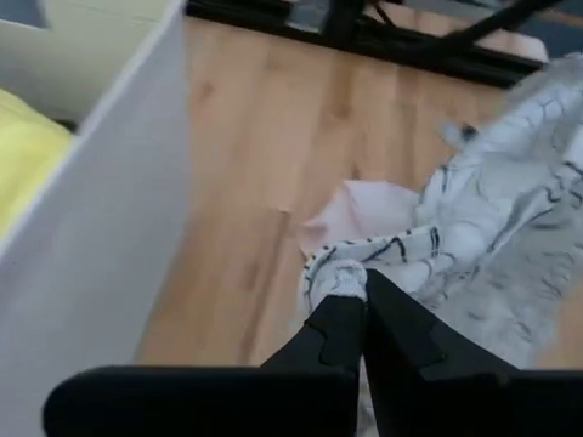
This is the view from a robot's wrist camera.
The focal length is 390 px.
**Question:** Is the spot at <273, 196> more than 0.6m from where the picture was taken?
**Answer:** No.

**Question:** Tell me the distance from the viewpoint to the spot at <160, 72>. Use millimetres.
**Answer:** 239mm.

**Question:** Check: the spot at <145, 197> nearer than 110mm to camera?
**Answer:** No.

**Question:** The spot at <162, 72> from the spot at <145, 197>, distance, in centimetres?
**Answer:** 8.0cm.

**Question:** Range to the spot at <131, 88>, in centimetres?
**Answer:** 20.7cm.

